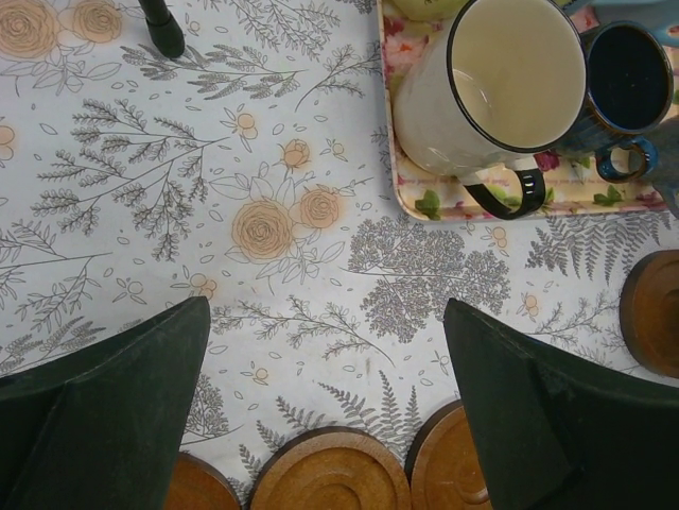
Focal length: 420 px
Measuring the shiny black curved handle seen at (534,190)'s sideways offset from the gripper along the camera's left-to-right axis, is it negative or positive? Positive.
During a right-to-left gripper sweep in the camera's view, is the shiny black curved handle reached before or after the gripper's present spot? Before.
